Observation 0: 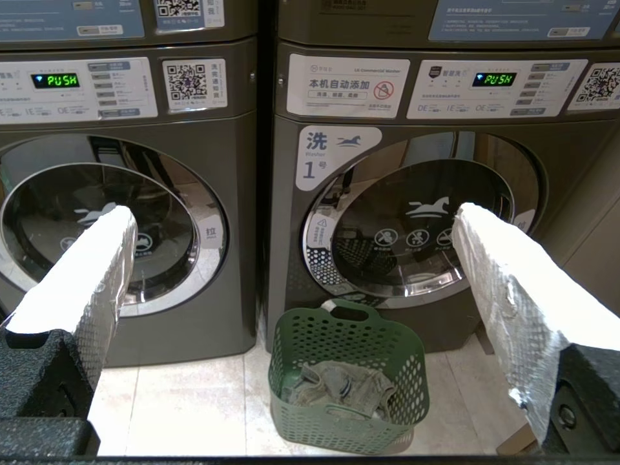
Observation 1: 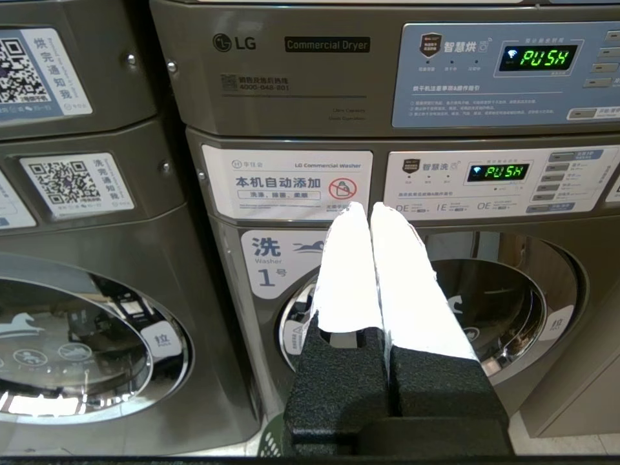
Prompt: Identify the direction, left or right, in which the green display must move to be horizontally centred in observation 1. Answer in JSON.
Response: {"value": "left"}

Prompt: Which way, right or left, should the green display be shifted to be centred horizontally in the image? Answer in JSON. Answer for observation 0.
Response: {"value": "right"}

